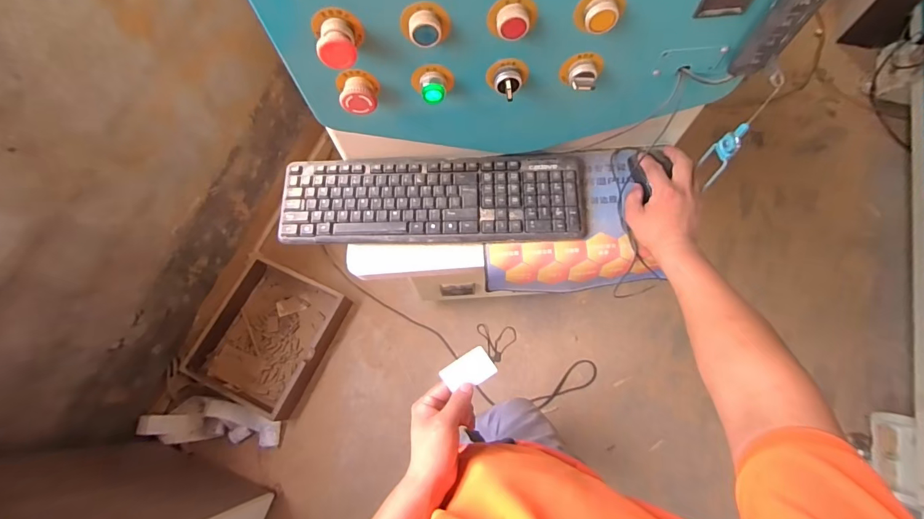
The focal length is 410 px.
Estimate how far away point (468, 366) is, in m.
0.500
